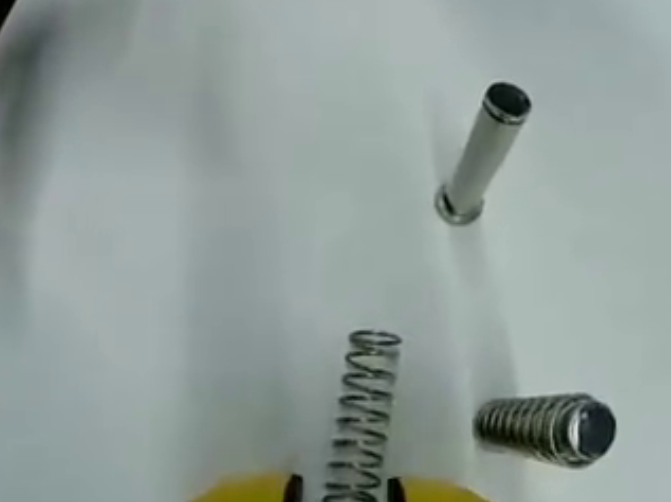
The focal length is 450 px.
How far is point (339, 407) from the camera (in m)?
0.13
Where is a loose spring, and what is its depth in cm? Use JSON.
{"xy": [365, 422], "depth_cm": 13.0}
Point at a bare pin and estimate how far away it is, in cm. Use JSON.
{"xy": [481, 153], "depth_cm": 11.1}
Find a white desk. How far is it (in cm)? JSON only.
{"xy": [172, 255], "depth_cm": 14.7}
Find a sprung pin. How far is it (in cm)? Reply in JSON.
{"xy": [545, 426], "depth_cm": 8.5}
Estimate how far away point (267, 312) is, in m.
0.14
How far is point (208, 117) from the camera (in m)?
0.16
